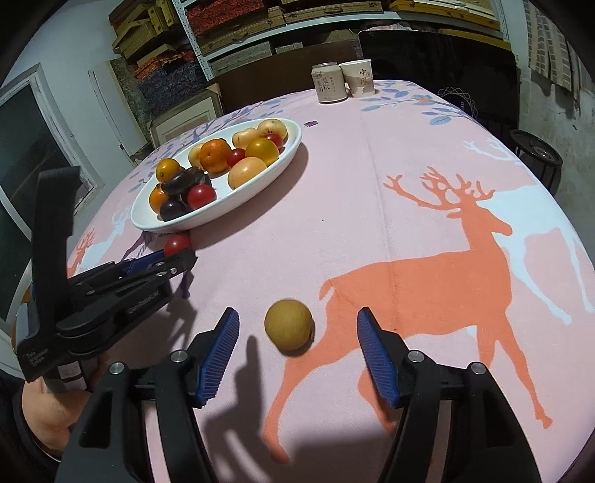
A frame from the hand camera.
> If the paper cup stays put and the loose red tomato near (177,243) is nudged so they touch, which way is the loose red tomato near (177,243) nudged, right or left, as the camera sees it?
right
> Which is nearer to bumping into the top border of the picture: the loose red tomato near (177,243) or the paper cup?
the paper cup
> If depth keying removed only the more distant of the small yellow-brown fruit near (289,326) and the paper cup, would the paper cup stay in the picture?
no
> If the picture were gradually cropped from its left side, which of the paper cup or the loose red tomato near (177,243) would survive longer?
the paper cup
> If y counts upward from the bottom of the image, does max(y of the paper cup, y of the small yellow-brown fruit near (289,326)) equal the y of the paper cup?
yes
